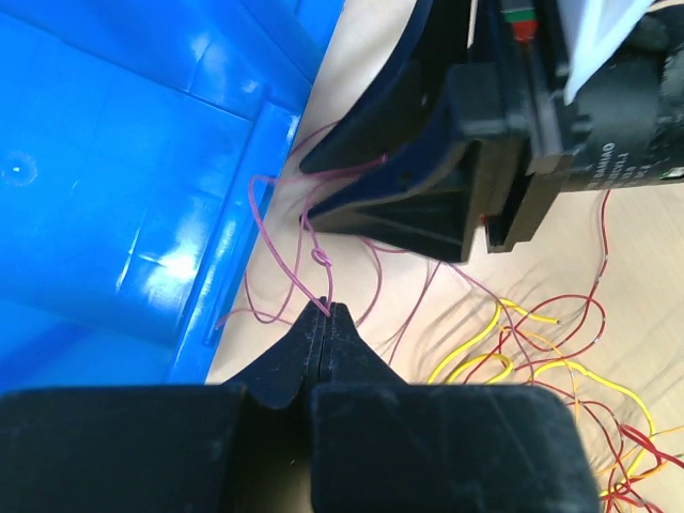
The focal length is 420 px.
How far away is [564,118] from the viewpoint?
10.1 cm

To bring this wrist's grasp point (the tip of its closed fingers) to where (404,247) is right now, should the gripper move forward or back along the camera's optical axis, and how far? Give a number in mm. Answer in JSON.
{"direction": "forward", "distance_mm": 44}

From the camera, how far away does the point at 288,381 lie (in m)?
0.078

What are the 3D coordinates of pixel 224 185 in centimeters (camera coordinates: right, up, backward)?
(-6.1, 3.9, -21.2)

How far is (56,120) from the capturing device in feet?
0.635

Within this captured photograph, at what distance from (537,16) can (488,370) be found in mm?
205

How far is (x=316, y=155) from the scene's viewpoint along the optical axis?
0.663ft

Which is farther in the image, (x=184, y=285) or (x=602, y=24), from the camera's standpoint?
(x=184, y=285)

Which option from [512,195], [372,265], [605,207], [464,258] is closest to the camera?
[512,195]

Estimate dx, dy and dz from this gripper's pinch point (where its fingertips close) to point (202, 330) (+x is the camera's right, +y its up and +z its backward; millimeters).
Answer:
(-52, -12, -20)

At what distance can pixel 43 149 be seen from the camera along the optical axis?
194 millimetres

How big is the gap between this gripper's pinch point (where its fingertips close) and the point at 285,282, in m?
0.083

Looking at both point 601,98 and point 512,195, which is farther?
point 512,195

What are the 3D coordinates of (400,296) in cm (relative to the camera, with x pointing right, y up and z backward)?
(3.2, -2.0, -24.2)

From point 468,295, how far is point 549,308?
0.057 m

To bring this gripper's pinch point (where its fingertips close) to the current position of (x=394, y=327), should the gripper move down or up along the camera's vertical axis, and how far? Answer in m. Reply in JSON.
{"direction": "down", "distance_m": 0.022}

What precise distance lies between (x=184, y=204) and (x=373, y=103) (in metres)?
0.107

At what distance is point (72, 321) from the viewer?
0.205m

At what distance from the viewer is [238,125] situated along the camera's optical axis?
0.687 ft

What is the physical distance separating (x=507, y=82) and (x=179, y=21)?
0.304 ft

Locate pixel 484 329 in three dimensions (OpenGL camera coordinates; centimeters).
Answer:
(8.5, -4.1, -25.3)

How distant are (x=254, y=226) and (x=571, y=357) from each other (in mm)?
222

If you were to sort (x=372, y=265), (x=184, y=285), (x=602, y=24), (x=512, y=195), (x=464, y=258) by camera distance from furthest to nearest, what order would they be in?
(x=372, y=265) → (x=184, y=285) → (x=464, y=258) → (x=512, y=195) → (x=602, y=24)

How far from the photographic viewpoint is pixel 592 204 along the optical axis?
258 mm

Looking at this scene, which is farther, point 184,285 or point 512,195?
point 184,285

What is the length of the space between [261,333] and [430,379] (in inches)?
4.10

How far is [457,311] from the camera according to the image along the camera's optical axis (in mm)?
250
